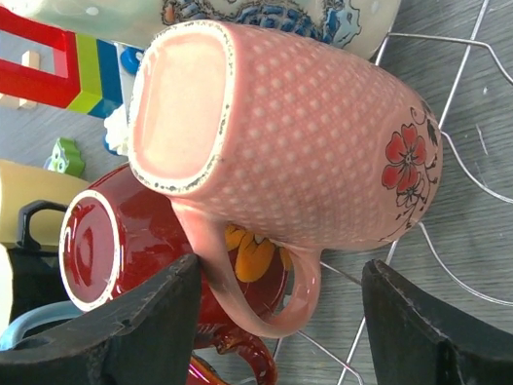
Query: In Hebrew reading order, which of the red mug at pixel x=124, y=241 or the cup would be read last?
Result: the red mug
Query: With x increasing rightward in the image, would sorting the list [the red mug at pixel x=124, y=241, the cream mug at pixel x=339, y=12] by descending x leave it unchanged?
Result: no
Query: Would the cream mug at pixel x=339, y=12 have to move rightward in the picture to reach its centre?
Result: no
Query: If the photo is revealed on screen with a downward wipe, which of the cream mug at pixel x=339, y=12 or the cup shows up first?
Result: the cream mug
